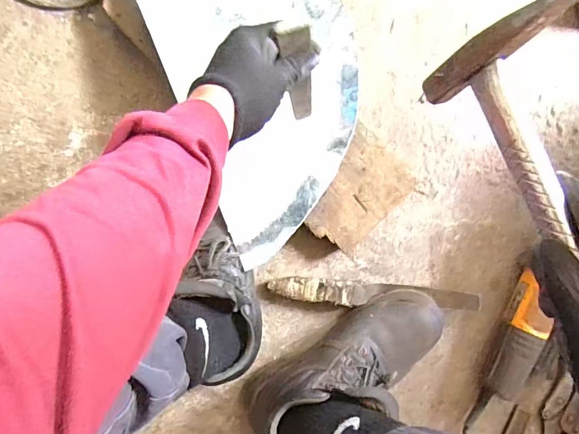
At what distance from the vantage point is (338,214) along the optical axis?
0.58 meters

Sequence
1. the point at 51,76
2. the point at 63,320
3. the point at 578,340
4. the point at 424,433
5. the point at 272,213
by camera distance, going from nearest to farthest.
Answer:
the point at 63,320 → the point at 578,340 → the point at 424,433 → the point at 272,213 → the point at 51,76

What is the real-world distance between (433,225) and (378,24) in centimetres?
31.0

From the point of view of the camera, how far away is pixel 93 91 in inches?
23.09

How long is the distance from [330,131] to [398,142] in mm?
128

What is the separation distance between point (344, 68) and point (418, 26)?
0.15 m

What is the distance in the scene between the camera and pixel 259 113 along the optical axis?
35.3 cm

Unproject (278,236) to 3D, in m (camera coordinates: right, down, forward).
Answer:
(-0.014, 0.025, 0.525)

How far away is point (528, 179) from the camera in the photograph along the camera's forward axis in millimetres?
265

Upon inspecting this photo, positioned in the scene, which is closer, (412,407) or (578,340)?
(578,340)

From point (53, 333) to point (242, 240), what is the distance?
33.3cm

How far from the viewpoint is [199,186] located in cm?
29.8

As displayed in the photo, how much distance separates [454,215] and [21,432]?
23.04 inches

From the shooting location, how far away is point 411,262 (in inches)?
24.43

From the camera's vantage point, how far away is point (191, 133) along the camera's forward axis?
11.32 inches

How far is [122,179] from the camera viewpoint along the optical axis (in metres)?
0.25

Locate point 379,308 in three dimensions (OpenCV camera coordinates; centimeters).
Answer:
(12.4, 12.7, 56.9)

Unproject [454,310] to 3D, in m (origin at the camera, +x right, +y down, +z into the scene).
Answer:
(0.242, 0.137, 0.605)

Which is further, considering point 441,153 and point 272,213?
point 441,153

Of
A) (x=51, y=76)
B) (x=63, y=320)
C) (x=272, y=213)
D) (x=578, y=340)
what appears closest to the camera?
(x=63, y=320)

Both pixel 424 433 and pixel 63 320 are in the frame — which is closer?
pixel 63 320

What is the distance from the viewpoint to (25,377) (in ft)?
0.57

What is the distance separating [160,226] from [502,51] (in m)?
0.24
